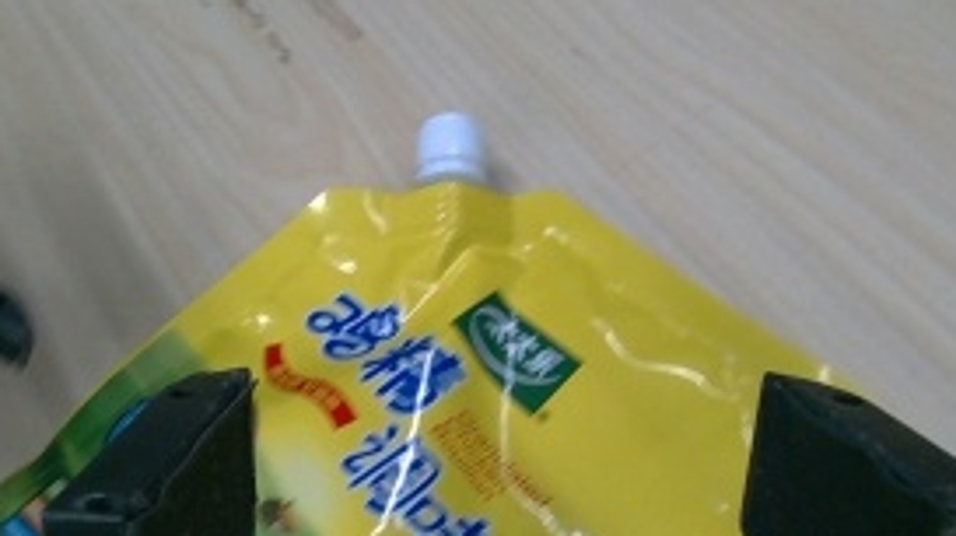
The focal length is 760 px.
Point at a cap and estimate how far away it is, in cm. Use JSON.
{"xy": [449, 148], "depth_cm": 21.6}
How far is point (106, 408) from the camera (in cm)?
20.8
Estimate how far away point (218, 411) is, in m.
0.087
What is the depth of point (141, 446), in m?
0.078
